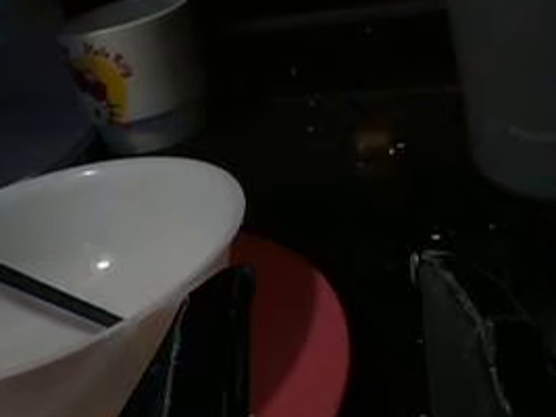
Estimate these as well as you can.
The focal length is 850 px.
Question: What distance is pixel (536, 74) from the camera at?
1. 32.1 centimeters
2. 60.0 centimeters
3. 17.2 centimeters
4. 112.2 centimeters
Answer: 1.

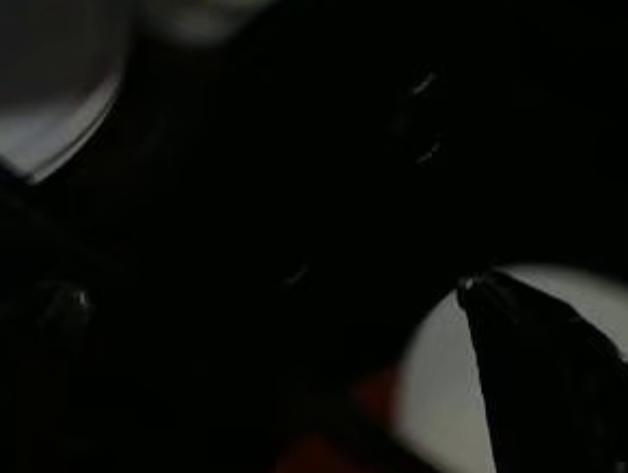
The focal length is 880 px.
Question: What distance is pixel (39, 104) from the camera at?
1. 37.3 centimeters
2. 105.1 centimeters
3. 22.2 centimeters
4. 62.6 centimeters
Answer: 3.

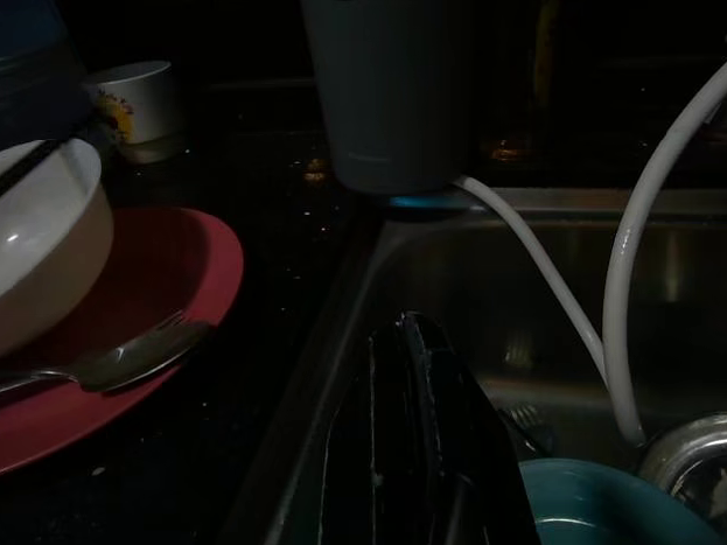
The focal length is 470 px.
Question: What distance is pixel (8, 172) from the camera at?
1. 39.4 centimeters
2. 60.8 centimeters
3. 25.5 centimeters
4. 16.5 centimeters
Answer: 3.

